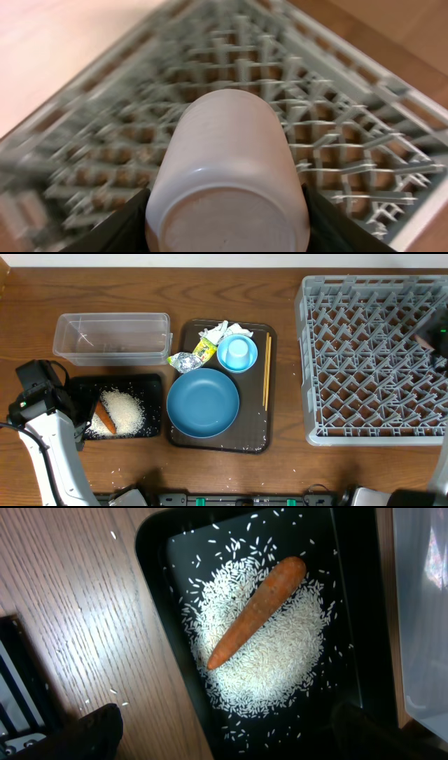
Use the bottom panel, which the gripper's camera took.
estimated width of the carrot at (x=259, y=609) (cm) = 2
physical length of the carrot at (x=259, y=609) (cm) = 12
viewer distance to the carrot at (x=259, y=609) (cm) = 20
